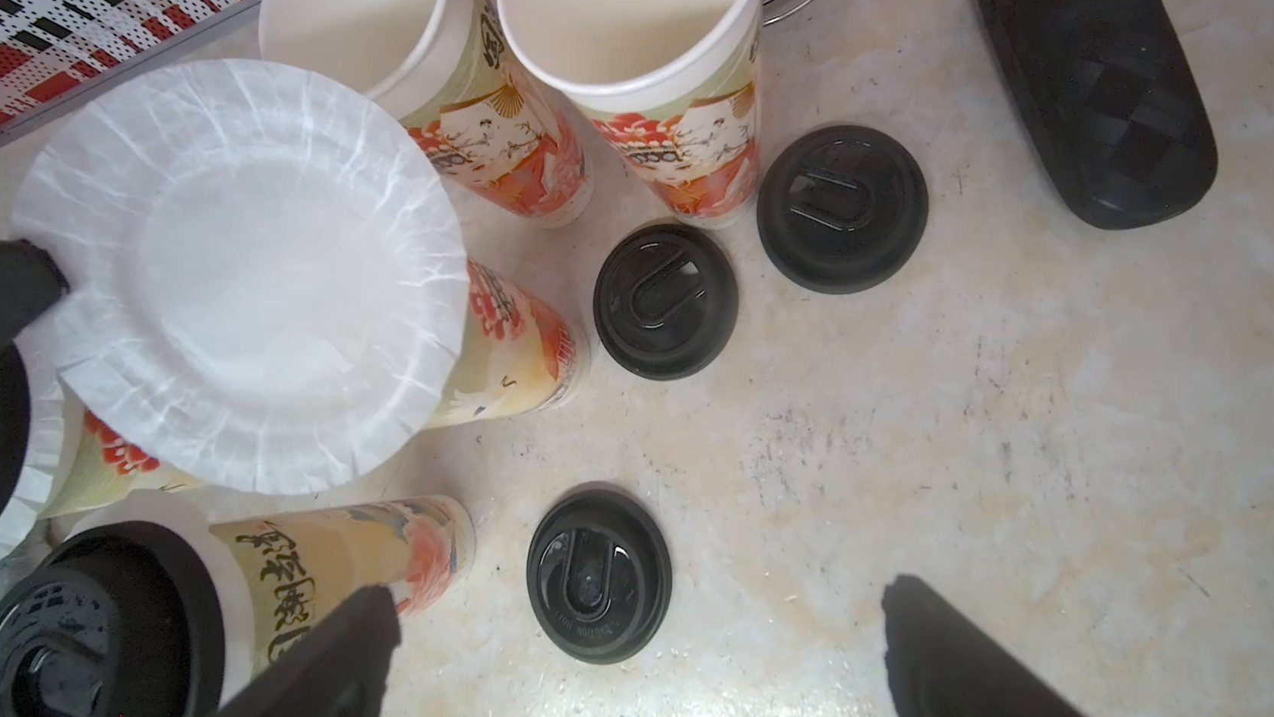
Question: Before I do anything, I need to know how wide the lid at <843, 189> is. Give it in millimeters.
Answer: 87 millimeters

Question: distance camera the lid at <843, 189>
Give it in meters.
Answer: 0.279 meters

